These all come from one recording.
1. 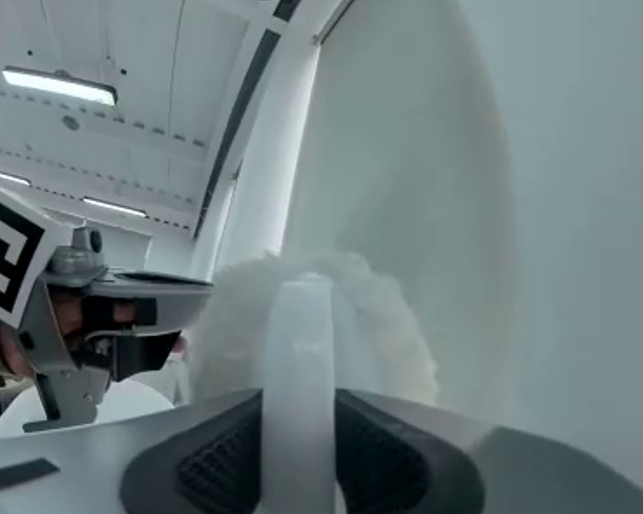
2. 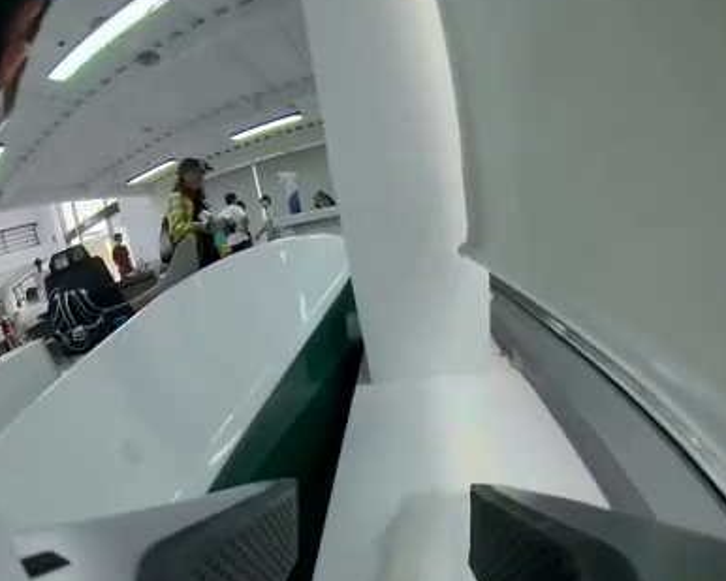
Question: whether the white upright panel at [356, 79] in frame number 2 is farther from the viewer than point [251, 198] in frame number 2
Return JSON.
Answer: {"estimate": false}

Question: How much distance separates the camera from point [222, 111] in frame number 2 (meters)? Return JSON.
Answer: {"estimate_m": 3.68}

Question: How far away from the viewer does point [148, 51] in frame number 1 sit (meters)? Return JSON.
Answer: {"estimate_m": 1.45}

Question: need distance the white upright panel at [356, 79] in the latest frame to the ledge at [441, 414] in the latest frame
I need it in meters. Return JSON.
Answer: {"estimate_m": 0.46}

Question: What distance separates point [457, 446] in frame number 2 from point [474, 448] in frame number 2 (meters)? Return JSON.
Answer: {"estimate_m": 0.02}

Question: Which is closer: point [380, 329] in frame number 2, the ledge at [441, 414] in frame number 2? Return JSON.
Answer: {"estimate": "ledge at [441, 414] in frame number 2"}

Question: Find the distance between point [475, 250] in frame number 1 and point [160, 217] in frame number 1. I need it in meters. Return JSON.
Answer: {"estimate_m": 5.79}

